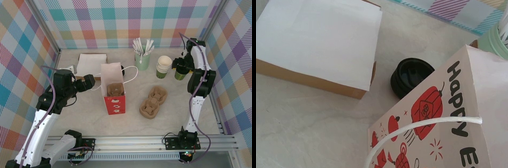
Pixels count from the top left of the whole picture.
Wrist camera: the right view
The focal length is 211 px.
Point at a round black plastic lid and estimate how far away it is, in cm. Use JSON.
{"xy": [411, 75], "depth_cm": 44.0}
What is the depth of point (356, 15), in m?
0.415
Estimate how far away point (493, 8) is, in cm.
60.5
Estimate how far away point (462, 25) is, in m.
0.668
